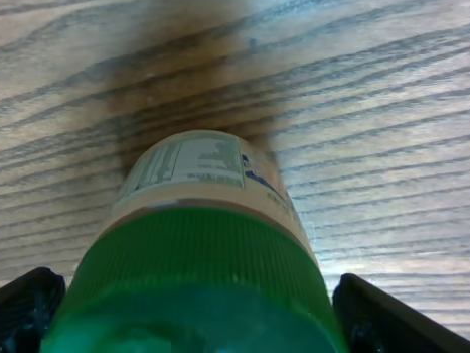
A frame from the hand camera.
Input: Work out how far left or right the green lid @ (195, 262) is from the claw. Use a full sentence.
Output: With respect to the gripper tips, the lateral displacement of the green lid @ (195, 262) is 1 millimeter right.
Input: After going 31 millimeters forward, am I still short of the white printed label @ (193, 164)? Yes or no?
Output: no
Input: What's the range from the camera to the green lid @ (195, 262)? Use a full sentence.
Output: In camera coordinates, the green lid @ (195, 262) has a depth of 61 millimeters.
